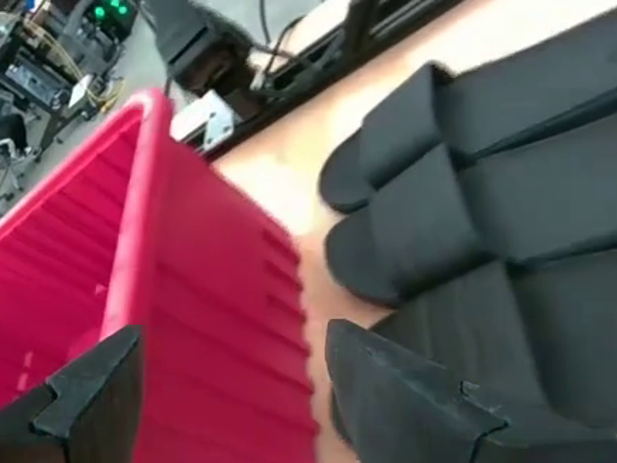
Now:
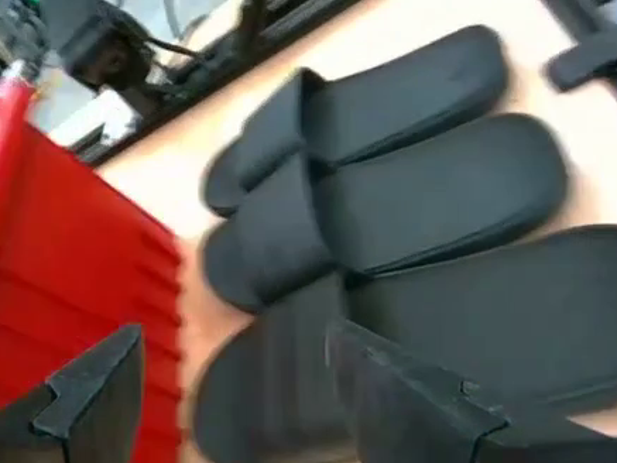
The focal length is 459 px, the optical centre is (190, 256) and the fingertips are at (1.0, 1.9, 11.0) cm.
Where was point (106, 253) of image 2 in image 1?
[238, 250]
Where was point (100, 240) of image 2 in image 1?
[233, 238]
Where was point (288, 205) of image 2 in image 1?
[435, 195]
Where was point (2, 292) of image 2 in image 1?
[166, 285]
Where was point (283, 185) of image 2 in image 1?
[425, 176]
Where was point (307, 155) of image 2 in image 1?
[447, 146]
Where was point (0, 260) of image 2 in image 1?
[161, 255]
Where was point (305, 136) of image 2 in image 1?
[440, 128]
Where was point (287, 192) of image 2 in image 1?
[432, 183]
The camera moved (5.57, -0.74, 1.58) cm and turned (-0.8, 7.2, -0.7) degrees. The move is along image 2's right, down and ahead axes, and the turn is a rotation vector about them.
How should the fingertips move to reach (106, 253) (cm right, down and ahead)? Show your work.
Match in image 1: (238, 250)
Lens distortion: small
With the camera's turn undone = (238, 250) rotated by (0.8, -7.2, 0.7) degrees = (180, 244)
Parallax in x = 180 - 106 = 74 px
Pixels from centre = 180 - 190 = -10 px
Depth = (focal length * move right - pixels from centre * move ahead) / parallax = (459 * 5.57 - (-10) * 1.58) / 74 = (2556.63 - (-15.8)) / 74 = 2572.43 / 74 = 34.8 cm
Right of the camera = (x - centre x) * depth / focal length = (106 - 190) * 34.8 / 459 = -6.4 cm
Down from the camera = (y - centre y) * depth / focal length = (253 - 256) * 34.8 / 459 = -0.2 cm
Offset = (right, down, depth) - fingertips = (-6.4, -0.2, 34.8) - (1.0, 1.9, 11.0) = (-7.4, -2.1, 23.8) cm
Between the fingers? no
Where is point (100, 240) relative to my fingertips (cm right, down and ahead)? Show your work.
Match in image 1: (233, 238)
Lens distortion: small
With the camera's turn undone = (233, 238) rotated by (0.8, -7.2, 0.7) degrees = (175, 232)
Parallax in x = 175 - 100 = 75 px
Pixels from centre = 175 - 190 = -15 px
Depth = (focal length * move right - pixels from centre * move ahead) / parallax = (459 * 5.57 - (-15) * 1.58) / 75 = (2556.63 - (-23.7)) / 75 = 2580.33 / 75 = 34.4 cm
Right of the camera = (x - centre x) * depth / focal length = (100 - 190) * 34.4 / 459 = -6.7 cm
Down from the camera = (y - centre y) * depth / focal length = (240 - 256) * 34.4 / 459 = -1.2 cm
Offset = (right, down, depth) - fingertips = (-6.7, -1.2, 34.4) - (1.0, 1.9, 11.0) = (-7.7, -3.1, 23.4) cm
Between the fingers? no
